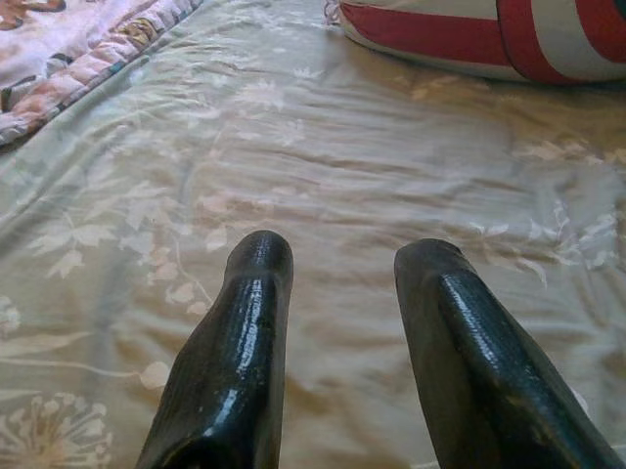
**Estimate how far from the lens point <362, 227> is. Answer in centimeters.**
42.2cm

**Depth check: which is nearer the camera, point <67, 376> or point <404, 267>?**
point <404, 267>

**point <609, 56> further from lens than point <437, 247>**
yep

**Say whether point <484, 77> is located less than 100cm from the camera that shot this.**
yep

**Is distance camera to point <359, 93> smaller than 44cm?**
nope

**Work out how far point <404, 267> is from point <359, 93>. Answer in centimeters.**
59.3cm

